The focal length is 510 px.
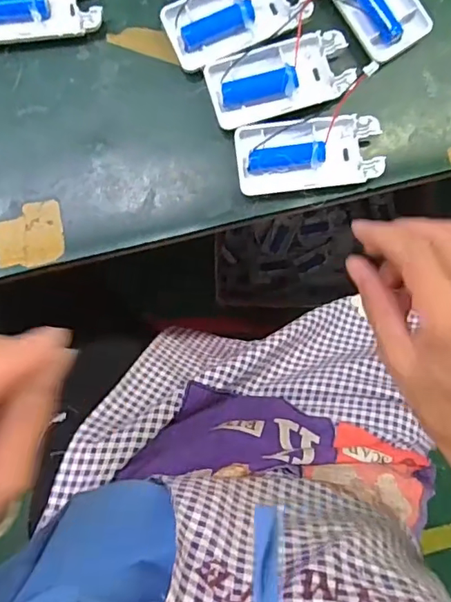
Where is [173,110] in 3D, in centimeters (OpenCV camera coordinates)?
(-3.5, -12.8, 33.8)

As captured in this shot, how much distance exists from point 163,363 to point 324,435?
0.611ft

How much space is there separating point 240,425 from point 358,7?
0.343 m

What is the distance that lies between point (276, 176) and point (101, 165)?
0.381 feet

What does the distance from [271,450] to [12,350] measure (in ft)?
0.945

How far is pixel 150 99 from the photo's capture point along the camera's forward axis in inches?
13.27

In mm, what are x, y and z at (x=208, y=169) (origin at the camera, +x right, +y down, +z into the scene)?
(-12, -89, 340)

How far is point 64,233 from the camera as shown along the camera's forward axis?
1.099ft

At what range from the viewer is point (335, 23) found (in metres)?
0.336

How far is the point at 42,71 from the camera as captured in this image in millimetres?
334

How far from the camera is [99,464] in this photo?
0.435 metres

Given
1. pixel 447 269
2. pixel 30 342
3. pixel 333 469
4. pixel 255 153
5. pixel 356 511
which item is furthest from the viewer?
pixel 333 469

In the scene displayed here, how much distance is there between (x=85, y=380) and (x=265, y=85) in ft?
1.026

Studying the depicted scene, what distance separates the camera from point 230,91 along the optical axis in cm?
32.9

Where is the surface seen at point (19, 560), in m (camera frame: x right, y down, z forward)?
(-0.131, 0.165, 0.329)

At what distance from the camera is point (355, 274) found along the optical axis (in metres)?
0.295

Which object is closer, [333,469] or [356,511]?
[356,511]

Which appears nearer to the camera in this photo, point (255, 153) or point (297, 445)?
point (255, 153)

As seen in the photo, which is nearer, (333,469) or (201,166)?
(201,166)

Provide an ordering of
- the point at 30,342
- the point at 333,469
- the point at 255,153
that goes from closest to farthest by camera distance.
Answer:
1. the point at 30,342
2. the point at 255,153
3. the point at 333,469

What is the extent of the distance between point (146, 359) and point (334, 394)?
0.665 ft

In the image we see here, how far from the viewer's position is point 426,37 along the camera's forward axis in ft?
1.118

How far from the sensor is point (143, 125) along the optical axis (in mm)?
338
